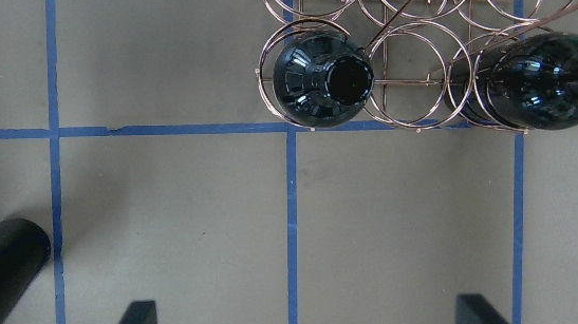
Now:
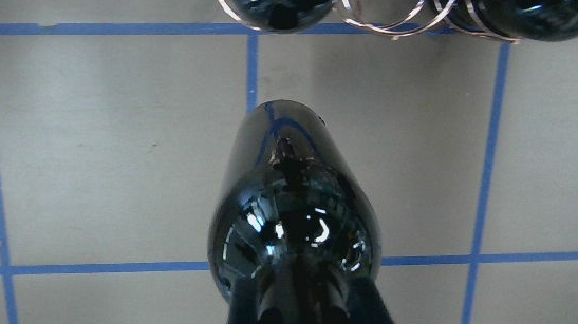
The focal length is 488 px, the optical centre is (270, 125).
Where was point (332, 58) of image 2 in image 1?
[362, 151]
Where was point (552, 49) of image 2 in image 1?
[563, 138]
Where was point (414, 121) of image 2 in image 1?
[442, 208]
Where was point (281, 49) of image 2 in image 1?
[317, 144]
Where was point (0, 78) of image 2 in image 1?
[71, 174]
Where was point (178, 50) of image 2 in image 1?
[226, 147]
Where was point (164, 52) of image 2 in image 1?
[214, 149]
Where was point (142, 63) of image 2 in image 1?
[194, 159]
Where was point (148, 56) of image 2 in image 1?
[200, 153]
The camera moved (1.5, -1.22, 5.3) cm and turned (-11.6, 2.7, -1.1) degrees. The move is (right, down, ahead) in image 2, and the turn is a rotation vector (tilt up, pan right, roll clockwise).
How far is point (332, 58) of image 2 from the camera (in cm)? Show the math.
In image 1: (362, 151)
Lens distortion: small
Without the rotation = (362, 151) rotated by (11.6, -2.7, 1.1) degrees = (339, 53)
Shift in x = 339 - 332 = 7 px, too small to triangulate
Depth by eye ≈ 45.5 cm
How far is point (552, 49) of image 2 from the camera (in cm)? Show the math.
In image 1: (563, 138)
Lens distortion: small
Without the rotation = (563, 138) rotated by (11.6, -2.7, 1.1) degrees = (537, 45)
Shift in x = 537 - 552 = -15 px
Pixels from centre = 537 - 270 = 267 px
Depth = (focal length · move right - pixels from centre · move ahead) / shift = (488 · 1.5 - 267 · 5.3) / (-15) = (732 - 1415.1) / (-15) = -683.1 / (-15) = 45.5 cm
